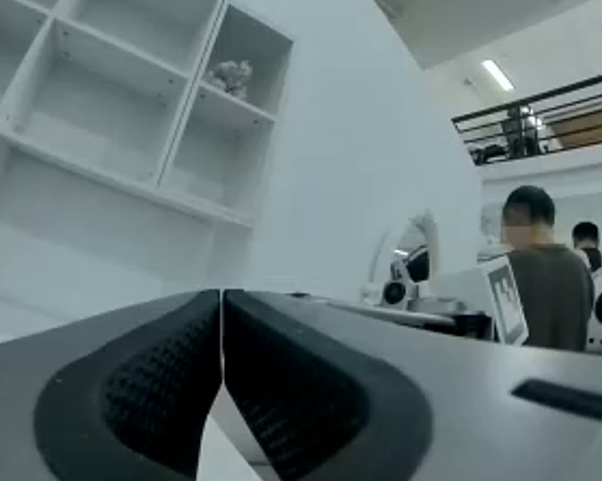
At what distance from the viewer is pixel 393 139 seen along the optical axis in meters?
1.627

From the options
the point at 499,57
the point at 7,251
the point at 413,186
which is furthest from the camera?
the point at 499,57

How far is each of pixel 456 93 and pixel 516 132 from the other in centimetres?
214.4

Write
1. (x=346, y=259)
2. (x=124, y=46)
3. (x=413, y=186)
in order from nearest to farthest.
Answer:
(x=124, y=46)
(x=346, y=259)
(x=413, y=186)

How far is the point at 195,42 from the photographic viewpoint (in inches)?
33.15

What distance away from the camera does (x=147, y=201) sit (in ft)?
3.067

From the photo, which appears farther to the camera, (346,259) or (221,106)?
(346,259)

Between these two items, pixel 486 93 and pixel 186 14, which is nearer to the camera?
pixel 186 14

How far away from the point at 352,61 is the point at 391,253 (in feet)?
3.050

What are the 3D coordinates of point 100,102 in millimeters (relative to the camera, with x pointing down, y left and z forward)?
(-395, 602, 793)

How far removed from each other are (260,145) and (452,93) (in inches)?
234.50

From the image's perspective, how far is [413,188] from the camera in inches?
68.48

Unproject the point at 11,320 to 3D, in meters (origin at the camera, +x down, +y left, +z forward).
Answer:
(0.291, 0.786, 0.731)

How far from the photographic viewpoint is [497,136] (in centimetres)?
410.8

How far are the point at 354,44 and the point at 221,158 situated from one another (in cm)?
97.7

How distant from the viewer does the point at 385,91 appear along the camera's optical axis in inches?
62.45

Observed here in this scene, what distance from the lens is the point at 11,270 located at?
0.716m

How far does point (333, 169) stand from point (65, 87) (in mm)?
1069

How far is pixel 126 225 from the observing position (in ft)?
2.965

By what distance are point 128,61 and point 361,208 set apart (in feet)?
3.717

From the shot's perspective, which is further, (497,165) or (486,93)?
(486,93)

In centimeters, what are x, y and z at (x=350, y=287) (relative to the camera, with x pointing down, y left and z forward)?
(20.6, -21.4, 149.1)

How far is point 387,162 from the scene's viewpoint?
159.9 cm
